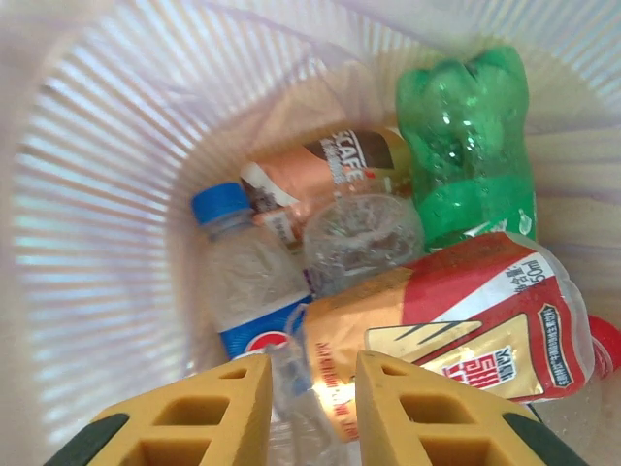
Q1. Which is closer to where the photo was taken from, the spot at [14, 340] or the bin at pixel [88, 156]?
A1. The spot at [14, 340], I think.

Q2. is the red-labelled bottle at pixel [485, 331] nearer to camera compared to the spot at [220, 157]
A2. Yes.

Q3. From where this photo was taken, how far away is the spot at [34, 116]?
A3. That's 130 mm.

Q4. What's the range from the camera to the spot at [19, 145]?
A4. Looks like 126 mm.

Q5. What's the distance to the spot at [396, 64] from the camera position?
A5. 212 mm from the camera.

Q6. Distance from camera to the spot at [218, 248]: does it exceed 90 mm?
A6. Yes.

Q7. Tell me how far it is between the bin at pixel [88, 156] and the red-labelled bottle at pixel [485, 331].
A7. It comes to 163 mm.

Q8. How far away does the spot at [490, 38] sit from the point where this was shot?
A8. I'd say 196 mm.

